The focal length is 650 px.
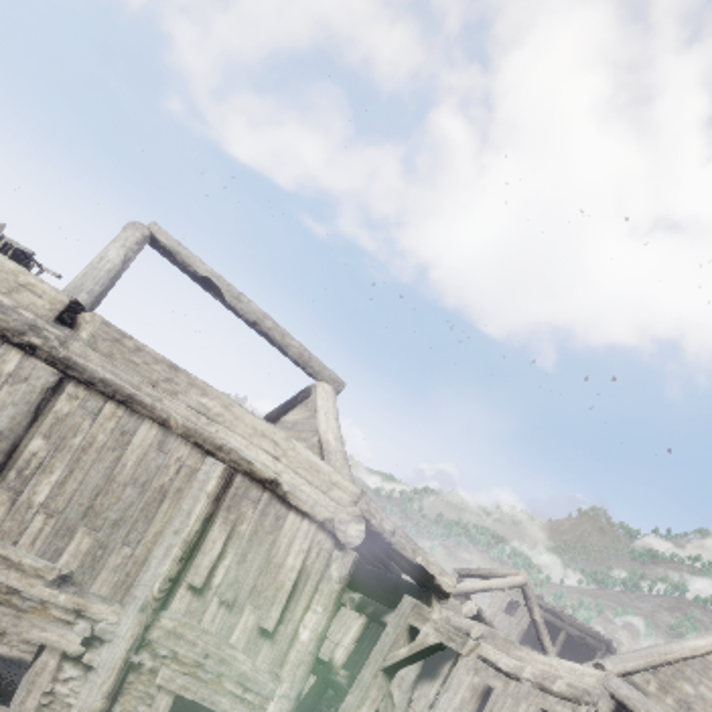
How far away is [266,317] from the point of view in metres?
14.5

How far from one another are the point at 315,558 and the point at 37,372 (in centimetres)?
436

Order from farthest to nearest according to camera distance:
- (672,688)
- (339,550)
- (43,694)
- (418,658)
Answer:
(672,688) > (339,550) > (43,694) > (418,658)

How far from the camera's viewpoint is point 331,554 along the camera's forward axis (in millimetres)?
9575

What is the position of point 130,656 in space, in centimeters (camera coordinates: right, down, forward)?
(-283, 385, 801)

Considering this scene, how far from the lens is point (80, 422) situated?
835 cm

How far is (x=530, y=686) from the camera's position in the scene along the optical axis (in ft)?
44.7

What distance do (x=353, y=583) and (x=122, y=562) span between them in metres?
5.26

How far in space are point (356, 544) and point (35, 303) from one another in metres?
5.24

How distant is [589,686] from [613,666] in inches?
27.4

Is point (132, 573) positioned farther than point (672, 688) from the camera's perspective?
No

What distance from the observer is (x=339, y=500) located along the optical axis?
9.76 meters

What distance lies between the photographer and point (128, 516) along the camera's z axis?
840cm

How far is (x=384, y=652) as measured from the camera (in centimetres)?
727

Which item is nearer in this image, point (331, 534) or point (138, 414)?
point (138, 414)

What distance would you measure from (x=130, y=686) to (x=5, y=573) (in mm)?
2084

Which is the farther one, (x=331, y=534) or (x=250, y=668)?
(x=331, y=534)

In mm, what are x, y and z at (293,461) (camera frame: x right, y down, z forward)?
(-887, 1632, 9559)

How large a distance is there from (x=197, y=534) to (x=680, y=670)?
11.8m

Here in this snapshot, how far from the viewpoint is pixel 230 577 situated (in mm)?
8796

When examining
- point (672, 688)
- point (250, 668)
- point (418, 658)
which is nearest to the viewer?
point (418, 658)

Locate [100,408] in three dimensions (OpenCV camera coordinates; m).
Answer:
(-3.14, 0.76, 8.50)

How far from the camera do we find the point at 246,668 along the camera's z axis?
865 cm
